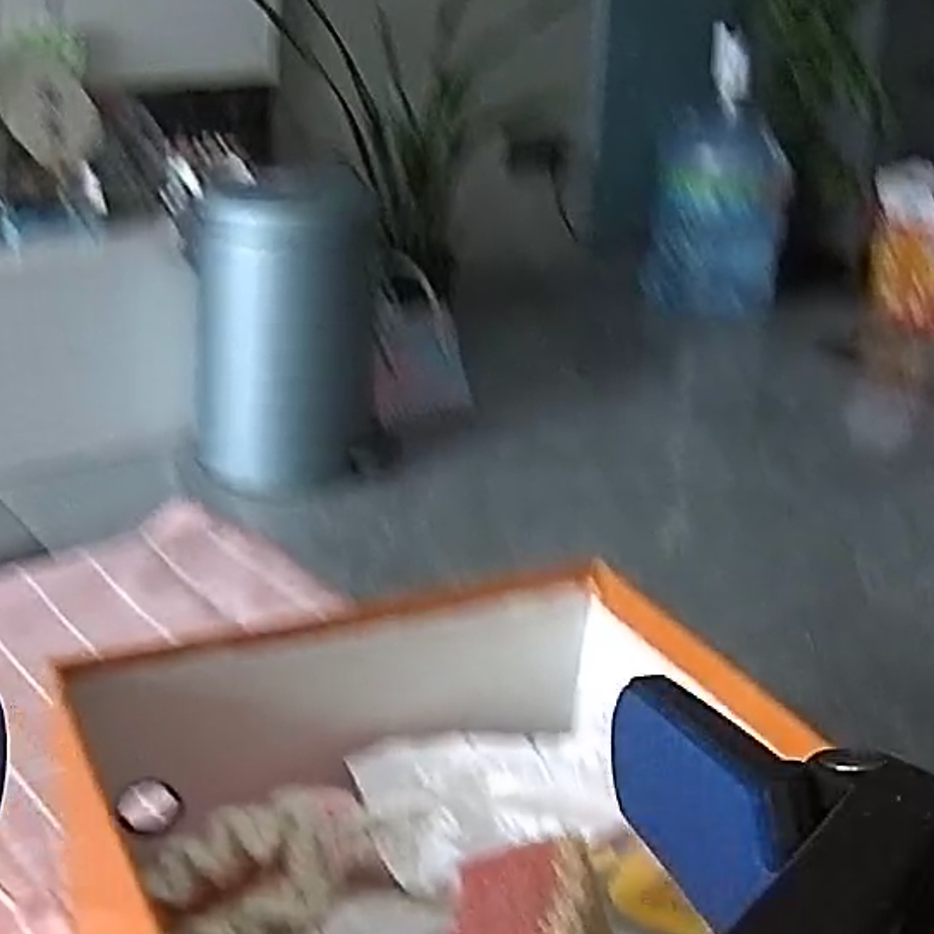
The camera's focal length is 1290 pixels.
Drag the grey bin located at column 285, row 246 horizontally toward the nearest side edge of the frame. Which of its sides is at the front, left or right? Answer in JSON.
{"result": "left"}
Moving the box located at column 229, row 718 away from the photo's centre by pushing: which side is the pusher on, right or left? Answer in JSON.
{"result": "right"}
